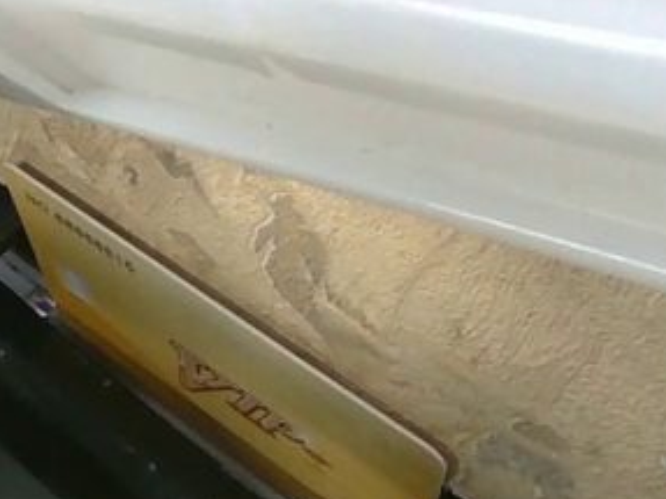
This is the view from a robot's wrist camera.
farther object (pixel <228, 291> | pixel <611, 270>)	pixel <228, 291>
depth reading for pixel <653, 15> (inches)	3.5
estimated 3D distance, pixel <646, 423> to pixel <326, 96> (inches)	2.0
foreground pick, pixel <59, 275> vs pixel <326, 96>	pixel <326, 96>
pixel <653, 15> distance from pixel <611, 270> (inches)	1.2
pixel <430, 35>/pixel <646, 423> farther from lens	pixel <646, 423>
